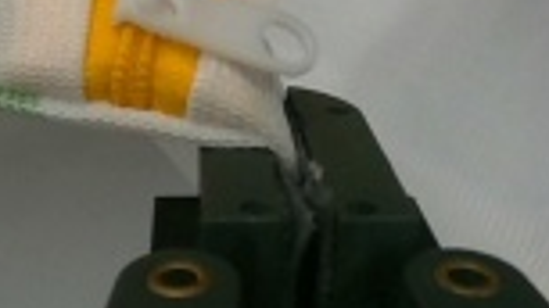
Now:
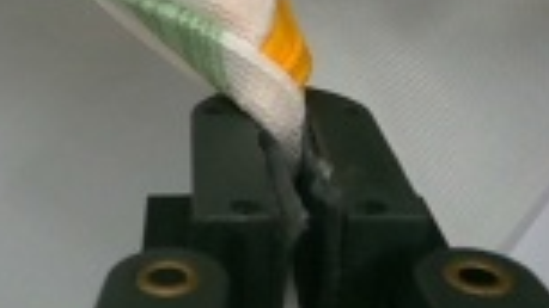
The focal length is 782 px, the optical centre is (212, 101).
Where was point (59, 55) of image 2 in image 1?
out of view
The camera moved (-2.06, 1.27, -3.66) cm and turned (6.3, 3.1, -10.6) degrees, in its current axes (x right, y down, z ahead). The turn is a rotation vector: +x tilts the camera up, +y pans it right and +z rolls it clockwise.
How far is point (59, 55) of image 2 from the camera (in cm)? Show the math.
In image 1: out of view, so can't triangulate
Estimated depth ≈ 20.4 cm
